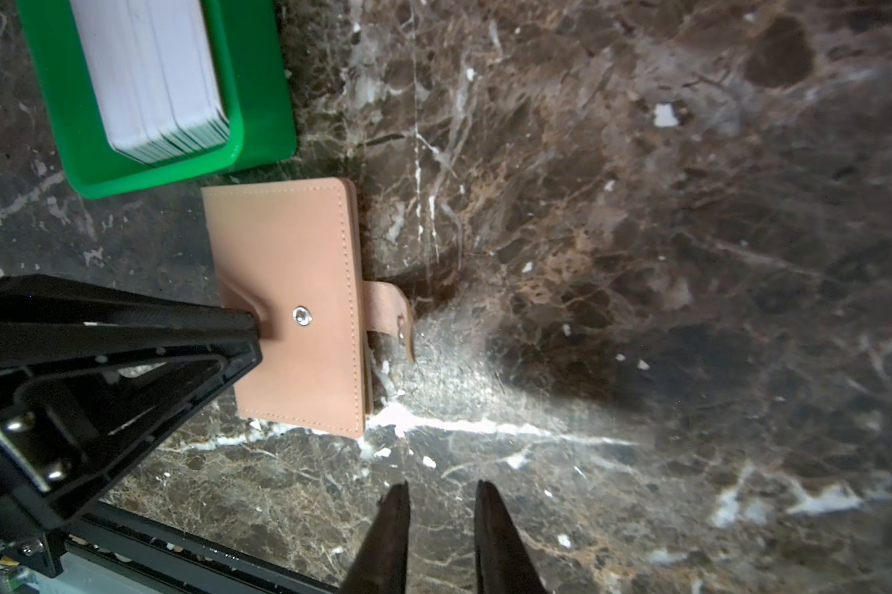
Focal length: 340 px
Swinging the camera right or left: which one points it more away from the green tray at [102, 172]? Right.
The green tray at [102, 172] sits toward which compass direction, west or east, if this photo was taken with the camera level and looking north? West.
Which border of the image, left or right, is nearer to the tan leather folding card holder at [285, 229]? Left.
